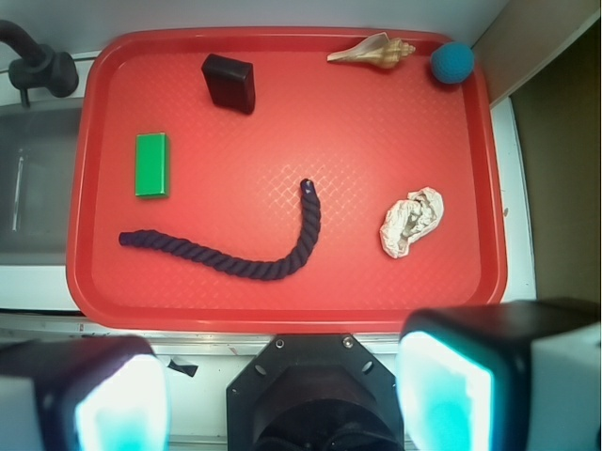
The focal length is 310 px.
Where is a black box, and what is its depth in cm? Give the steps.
Pixel: (228, 83)
Opposite edges: (204, 77), (254, 90)
Span in pixels = √((254 − 204)² + (90 − 77)²) = 52 px
True span ≈ 4.5 cm
Distance = focal length × true span / span in pixels = 310 × 4.5 / 52 = 26.8 cm
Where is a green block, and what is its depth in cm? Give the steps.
Pixel: (150, 164)
Opposite edges: (151, 133), (151, 197)
Span in pixels = 197 − 133 = 64 px
True span ≈ 6.1 cm
Distance = focal length × true span / span in pixels = 310 × 6.1 / 64 = 29.5 cm
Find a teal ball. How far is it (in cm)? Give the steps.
Pixel: (451, 63)
Opposite edges: (430, 63), (474, 63)
Span in pixels = 474 − 430 = 44 px
True span ≈ 4.5 cm
Distance = focal length × true span / span in pixels = 310 × 4.5 / 44 = 31.7 cm
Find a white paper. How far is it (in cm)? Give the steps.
Pixel: (411, 221)
Opposite edges: (395, 204), (424, 235)
Span in pixels = √((424 − 395)² + (235 − 204)²) = 42 px
True span ≈ 3.9 cm
Distance = focal length × true span / span in pixels = 310 × 3.9 / 42 = 28.8 cm
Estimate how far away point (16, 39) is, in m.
0.23
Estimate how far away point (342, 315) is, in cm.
27.5
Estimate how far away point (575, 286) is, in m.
0.26
